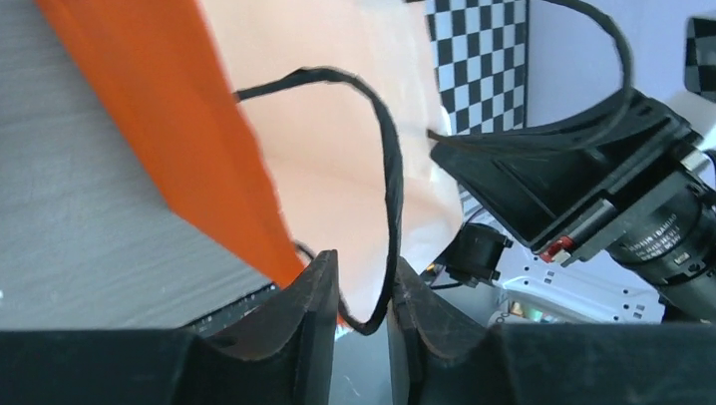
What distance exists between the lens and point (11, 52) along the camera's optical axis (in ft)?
1.043

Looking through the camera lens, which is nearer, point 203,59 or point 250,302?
point 203,59

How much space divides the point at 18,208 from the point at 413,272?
0.359m

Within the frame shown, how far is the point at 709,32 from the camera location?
20.5 cm

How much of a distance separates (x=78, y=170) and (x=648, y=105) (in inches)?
16.12

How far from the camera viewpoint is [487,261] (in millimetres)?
587

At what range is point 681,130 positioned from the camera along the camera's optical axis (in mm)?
205

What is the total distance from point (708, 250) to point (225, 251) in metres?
0.416

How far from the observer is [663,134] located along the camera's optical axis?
206 mm

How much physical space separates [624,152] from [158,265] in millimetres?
402

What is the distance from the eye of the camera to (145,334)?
34 millimetres

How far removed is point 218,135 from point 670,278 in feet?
0.879

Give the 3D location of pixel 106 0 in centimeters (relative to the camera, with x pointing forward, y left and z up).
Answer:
(21.1, 12.2, 9.8)

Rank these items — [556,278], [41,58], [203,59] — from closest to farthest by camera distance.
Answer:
1. [203,59]
2. [41,58]
3. [556,278]

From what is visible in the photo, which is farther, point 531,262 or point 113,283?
point 531,262

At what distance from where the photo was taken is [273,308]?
92 mm

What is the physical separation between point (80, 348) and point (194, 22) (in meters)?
0.146

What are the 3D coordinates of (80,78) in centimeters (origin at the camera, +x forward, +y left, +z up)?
(34.9, 22.4, 10.0)

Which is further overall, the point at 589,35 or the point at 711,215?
the point at 589,35

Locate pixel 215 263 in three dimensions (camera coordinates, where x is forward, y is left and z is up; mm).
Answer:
(467, 153, -66)

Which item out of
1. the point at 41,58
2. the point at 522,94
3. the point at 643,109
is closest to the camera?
the point at 643,109

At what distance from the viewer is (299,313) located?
0.089 meters

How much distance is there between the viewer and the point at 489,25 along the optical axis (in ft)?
2.214
